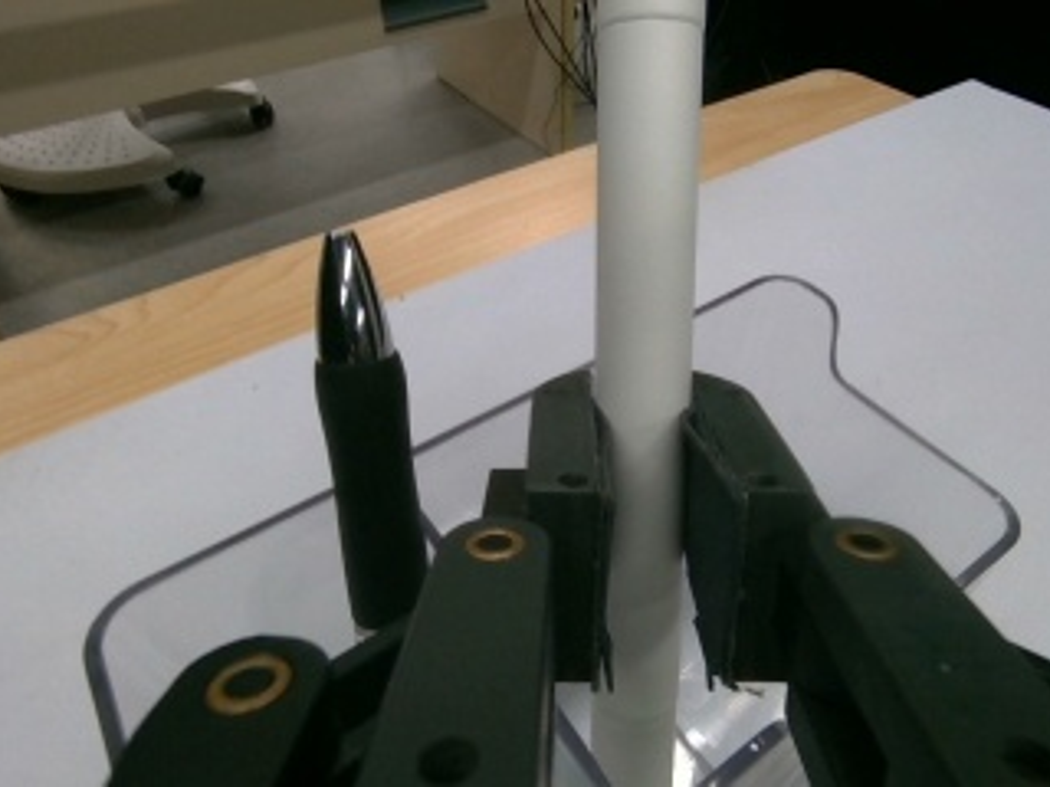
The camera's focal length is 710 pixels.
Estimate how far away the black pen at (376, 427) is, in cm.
9.1
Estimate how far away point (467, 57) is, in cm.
182.5
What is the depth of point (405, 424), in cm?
9.5
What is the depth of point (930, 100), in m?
0.435
